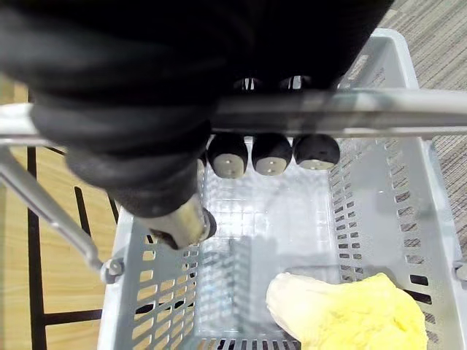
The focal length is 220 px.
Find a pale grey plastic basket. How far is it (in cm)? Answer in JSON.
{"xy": [354, 222], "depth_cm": 29.9}
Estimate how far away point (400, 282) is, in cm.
20.4
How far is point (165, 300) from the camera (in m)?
0.243
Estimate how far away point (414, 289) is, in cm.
18.9
